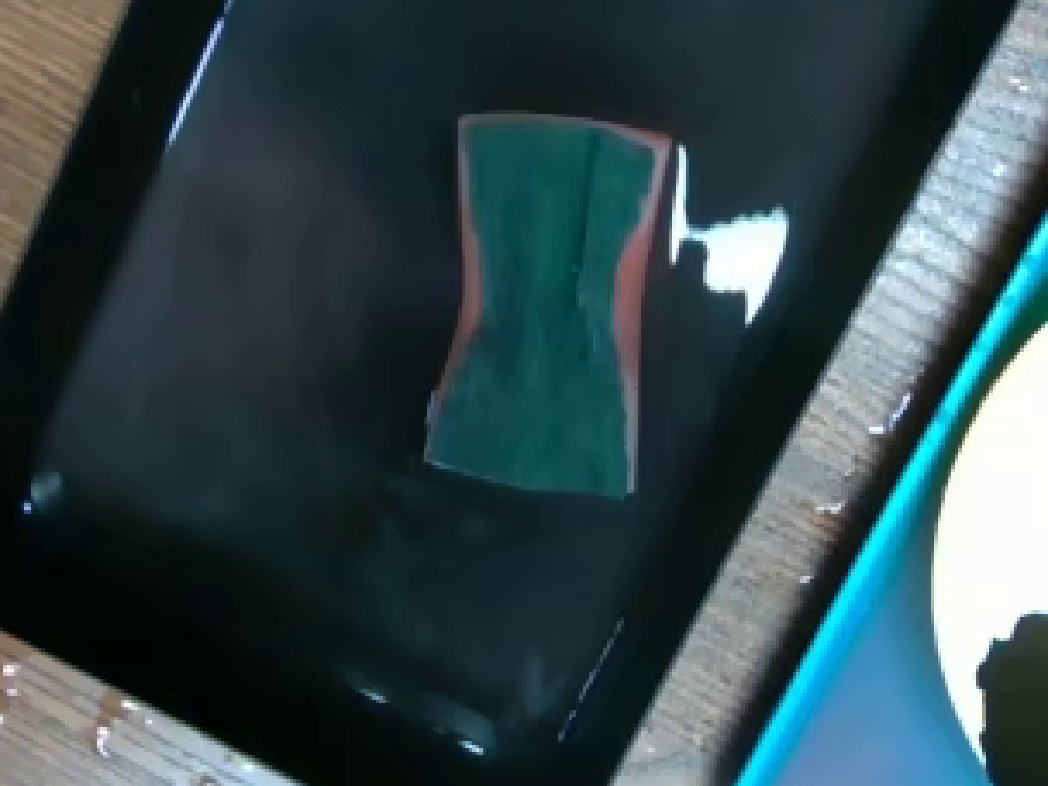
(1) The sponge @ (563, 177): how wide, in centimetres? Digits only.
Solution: 4.5
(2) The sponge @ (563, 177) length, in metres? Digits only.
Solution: 0.090
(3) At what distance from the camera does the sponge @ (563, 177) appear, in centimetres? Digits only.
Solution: 26.9
